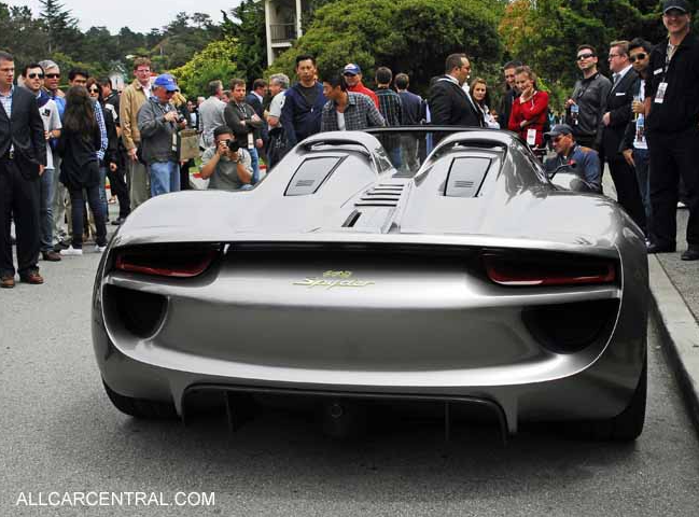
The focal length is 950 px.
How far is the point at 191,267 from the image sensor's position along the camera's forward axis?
3533mm

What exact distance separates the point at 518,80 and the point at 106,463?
8311 mm

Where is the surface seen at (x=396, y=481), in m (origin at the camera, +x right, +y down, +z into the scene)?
(0.17, 0.82, 3.51)

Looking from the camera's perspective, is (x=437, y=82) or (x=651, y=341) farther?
(x=437, y=82)

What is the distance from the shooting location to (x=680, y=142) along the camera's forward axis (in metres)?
7.89

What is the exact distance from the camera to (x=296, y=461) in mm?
3728

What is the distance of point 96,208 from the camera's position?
10.5m

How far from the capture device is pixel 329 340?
10.6 ft

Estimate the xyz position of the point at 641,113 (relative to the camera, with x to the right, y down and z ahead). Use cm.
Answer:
(275, -137, 896)

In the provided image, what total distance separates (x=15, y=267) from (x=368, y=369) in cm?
727

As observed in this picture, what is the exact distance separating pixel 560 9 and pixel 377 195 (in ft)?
147

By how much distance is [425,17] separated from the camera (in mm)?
52478

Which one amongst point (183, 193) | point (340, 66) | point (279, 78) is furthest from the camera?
point (340, 66)

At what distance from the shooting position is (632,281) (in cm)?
340

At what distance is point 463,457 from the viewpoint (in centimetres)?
377

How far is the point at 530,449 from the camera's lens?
3835 millimetres

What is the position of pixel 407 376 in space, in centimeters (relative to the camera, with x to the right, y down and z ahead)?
(20, 40, 321)

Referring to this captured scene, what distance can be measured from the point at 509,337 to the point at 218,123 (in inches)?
459

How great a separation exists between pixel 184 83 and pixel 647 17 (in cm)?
3885

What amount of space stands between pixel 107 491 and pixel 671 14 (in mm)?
6165

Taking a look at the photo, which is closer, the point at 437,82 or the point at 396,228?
the point at 396,228

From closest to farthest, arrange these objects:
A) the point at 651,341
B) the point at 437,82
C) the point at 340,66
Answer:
the point at 651,341 < the point at 437,82 < the point at 340,66

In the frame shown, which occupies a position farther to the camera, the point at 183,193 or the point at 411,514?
the point at 183,193
